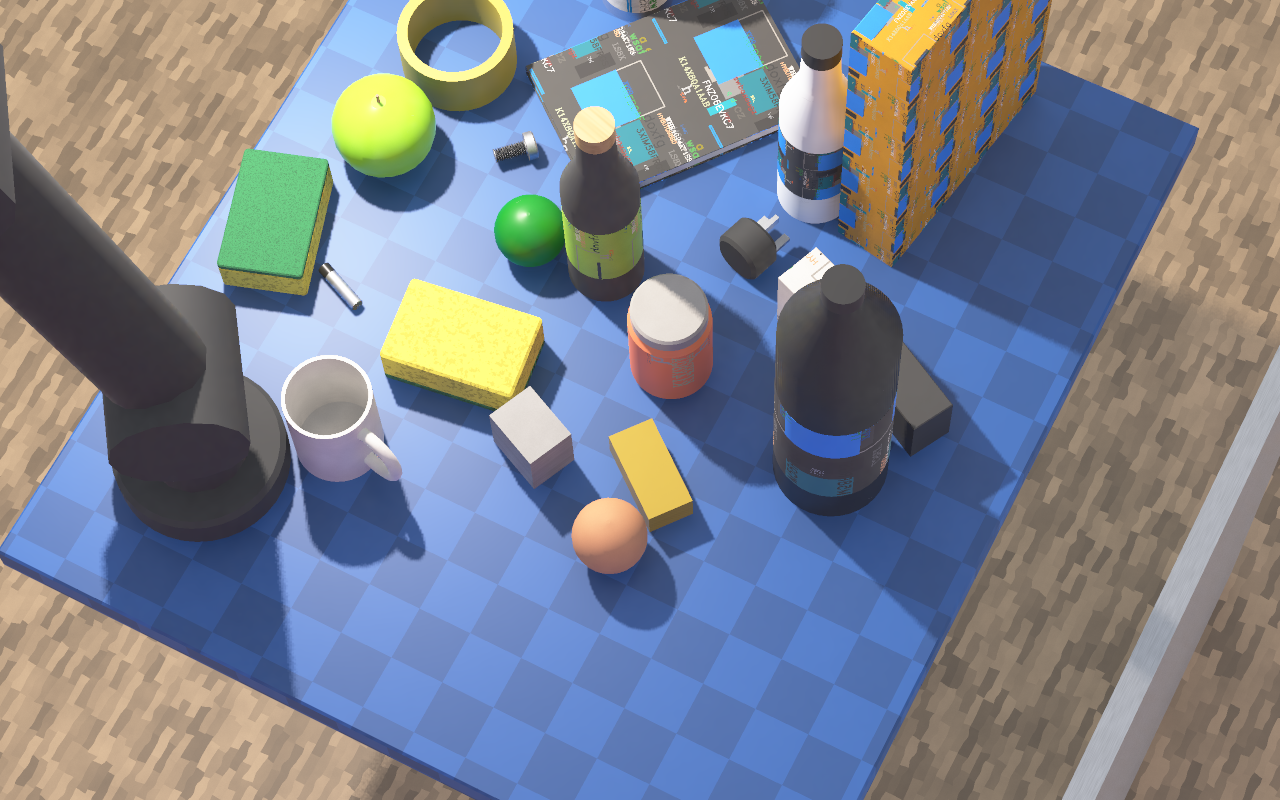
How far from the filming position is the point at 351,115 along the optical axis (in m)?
2.416

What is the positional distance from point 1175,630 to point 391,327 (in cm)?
64.2

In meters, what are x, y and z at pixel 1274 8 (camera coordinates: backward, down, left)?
(-3.481, -0.439, -0.711)

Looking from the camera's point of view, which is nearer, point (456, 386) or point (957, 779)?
point (456, 386)

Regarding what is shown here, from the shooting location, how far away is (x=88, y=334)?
6.779ft

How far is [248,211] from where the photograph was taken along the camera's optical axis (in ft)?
7.953

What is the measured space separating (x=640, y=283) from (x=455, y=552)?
26.4 centimetres

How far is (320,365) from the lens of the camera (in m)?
2.327

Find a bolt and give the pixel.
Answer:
(518,148)

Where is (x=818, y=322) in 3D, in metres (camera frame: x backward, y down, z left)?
(-2.105, -0.053, -0.121)

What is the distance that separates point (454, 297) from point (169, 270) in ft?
3.518

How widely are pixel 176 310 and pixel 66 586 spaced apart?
284mm

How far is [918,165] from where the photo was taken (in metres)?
2.311

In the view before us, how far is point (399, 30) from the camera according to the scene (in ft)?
8.109

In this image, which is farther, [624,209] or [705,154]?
[705,154]

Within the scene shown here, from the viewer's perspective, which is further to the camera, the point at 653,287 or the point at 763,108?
the point at 763,108

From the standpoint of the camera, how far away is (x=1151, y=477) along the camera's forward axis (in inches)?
128.23

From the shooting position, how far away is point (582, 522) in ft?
7.534
